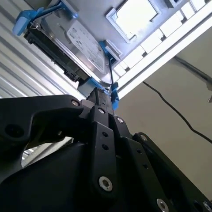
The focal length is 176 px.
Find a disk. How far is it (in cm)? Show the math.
Pixel: (70, 39)
Edge pixels: (45, 15), (102, 83)
Size in pixels = √((102 − 45)² + (83 − 15)²) = 89 px
True size ≈ 8.8 cm
Distance from the camera = focal length × true size / size in pixels = 176 × 8.8 / 89 = 17.4 cm
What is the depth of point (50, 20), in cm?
17.3
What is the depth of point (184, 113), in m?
1.40
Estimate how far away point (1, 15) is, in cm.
28.1
